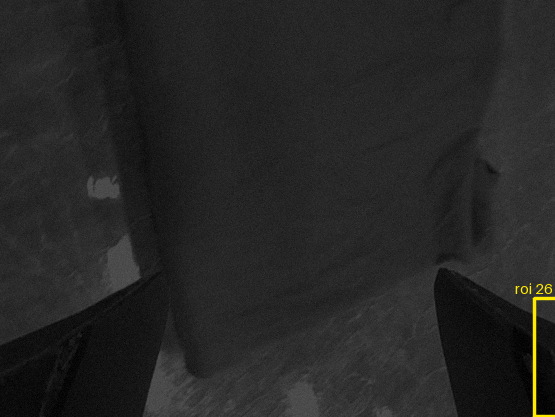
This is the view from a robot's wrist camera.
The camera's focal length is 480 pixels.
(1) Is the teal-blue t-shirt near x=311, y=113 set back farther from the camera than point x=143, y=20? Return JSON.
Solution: {"answer": true}
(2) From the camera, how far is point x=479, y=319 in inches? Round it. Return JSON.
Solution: {"answer_in": 4}
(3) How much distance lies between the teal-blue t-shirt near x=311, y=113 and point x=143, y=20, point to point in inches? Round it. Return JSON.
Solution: {"answer_in": 3}
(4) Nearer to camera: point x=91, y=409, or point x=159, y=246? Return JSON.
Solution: {"answer": "point x=91, y=409"}
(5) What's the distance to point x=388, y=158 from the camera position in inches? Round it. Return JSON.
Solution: {"answer_in": 10}
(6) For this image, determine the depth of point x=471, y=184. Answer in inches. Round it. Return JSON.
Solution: {"answer_in": 11}
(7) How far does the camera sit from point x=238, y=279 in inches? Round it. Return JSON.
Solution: {"answer_in": 9}
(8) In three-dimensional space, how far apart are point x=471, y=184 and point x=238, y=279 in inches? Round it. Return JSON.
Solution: {"answer_in": 6}
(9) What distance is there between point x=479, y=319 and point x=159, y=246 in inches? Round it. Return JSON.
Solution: {"answer_in": 6}
